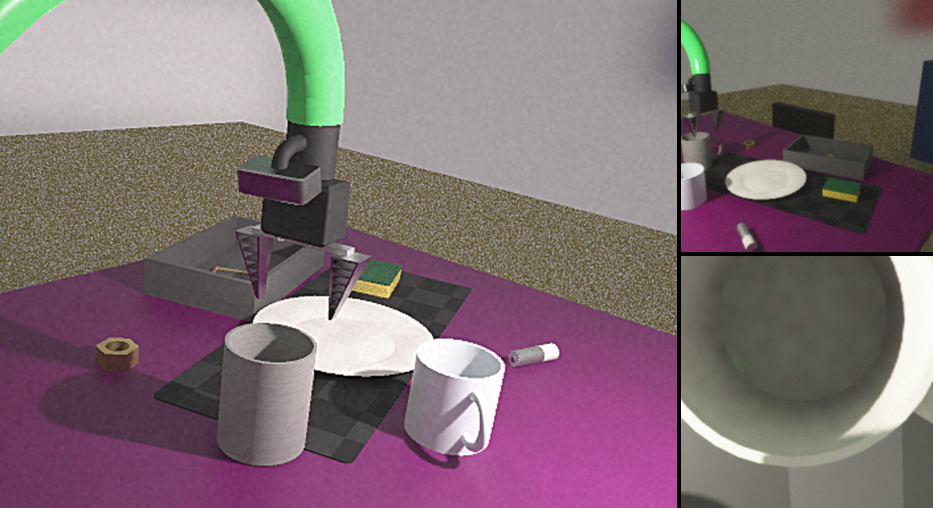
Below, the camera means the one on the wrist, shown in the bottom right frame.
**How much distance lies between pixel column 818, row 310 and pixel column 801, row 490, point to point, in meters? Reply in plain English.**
The actual distance between pixel column 818, row 310 and pixel column 801, row 490 is close to 0.088 m.

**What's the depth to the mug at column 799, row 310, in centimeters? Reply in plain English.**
The mug at column 799, row 310 appears at a camera distance of 23.0 cm.

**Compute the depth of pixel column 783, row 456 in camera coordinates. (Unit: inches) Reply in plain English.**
Measured from the camera, pixel column 783, row 456 is 5.5 in away.

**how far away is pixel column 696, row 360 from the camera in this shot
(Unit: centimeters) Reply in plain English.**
In camera coordinates, pixel column 696, row 360 has a depth of 17.4 cm.

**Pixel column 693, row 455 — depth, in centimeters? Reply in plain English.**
Relative to the camera, pixel column 693, row 455 sits at a depth of 24.4 cm.

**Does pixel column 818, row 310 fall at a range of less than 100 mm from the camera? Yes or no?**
No.

